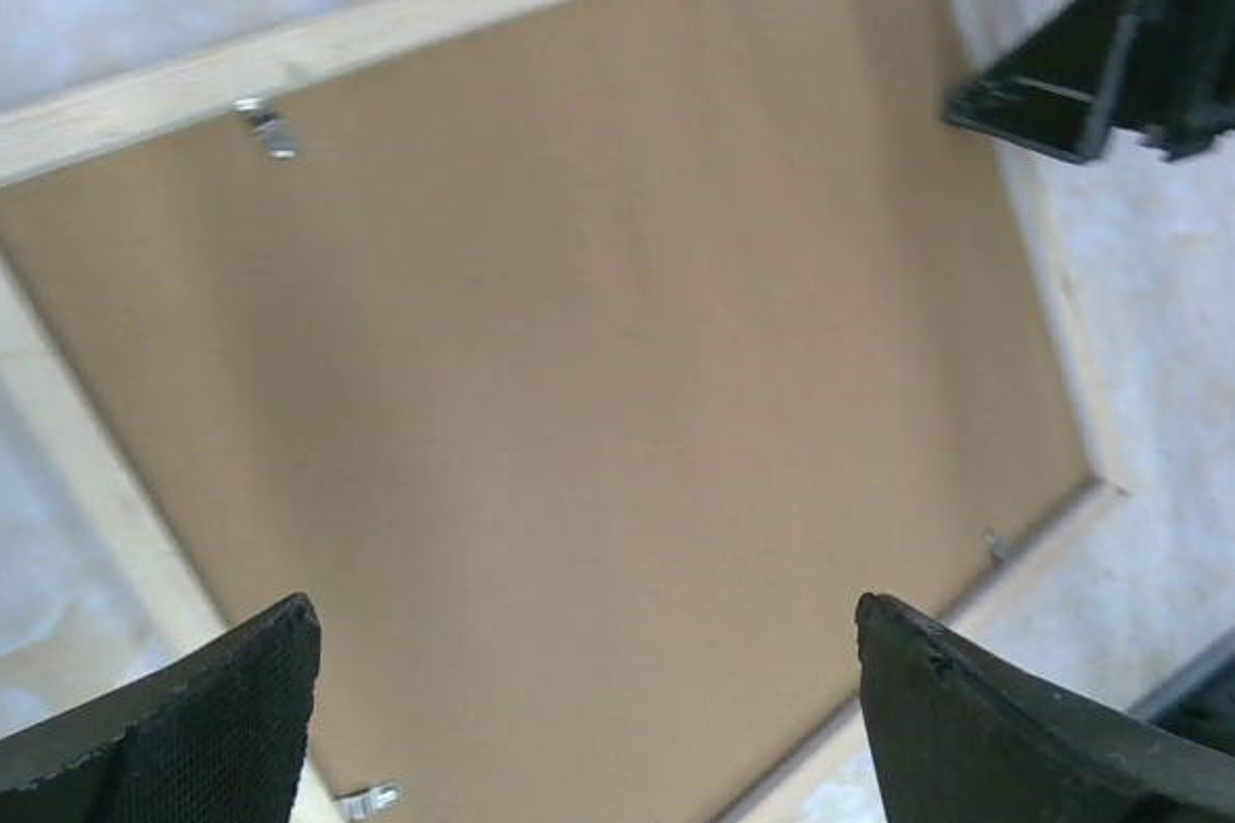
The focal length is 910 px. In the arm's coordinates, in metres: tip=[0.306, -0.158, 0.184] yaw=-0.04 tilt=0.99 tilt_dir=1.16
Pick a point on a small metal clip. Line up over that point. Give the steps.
Small metal clip: pixel (258, 109)
Going straight down, the gripper lands at: (342, 571)
Gap right in the image: about -0.031 m
Gap up in the image: about 0.144 m
Image right, in the arm's axes = (cos(yaw), sin(yaw)) = (cos(-0.04), sin(-0.04)) = (0.999, -0.040)
Image up, in the arm's axes = (-sin(yaw), cos(yaw)) = (0.040, 0.999)
Move = gap right * image right + gap up * image up = -0.031 * (0.999, -0.040) + 0.144 * (0.040, 0.999) = (-0.025, 0.145) m
Target = tip + move = (0.306, -0.158) + (-0.025, 0.145) = (0.281, -0.013) m
Distance to move = sqrt((-0.025)^2 + 0.145^2) = 0.147 m
Lined up before the move (within 0.02 m)? 0.147 >= 0.02, so no
